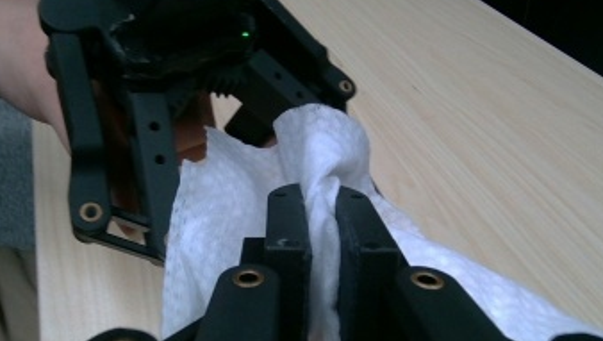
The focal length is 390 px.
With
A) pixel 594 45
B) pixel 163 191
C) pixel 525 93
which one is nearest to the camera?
pixel 163 191

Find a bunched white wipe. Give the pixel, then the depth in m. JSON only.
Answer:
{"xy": [238, 215], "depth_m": 0.103}

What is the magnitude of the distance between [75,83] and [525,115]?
0.41 metres

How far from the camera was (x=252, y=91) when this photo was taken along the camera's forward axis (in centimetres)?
14.5

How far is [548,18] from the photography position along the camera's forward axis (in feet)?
4.63

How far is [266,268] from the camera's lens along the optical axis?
69mm

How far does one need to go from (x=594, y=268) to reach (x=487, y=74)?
24.6 cm

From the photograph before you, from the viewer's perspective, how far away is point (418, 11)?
542 mm

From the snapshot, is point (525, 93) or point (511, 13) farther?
point (511, 13)

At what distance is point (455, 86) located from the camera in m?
0.42

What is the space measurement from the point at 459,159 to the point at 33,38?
305 mm

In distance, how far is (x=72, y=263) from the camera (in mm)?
211

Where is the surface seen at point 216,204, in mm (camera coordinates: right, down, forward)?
(-22, 9, 101)

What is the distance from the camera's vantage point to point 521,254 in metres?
0.27

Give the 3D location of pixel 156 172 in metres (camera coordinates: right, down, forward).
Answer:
(-0.042, 0.001, 0.109)

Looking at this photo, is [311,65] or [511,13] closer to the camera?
[311,65]

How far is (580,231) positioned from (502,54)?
26.9 cm

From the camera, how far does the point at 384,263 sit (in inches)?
2.86
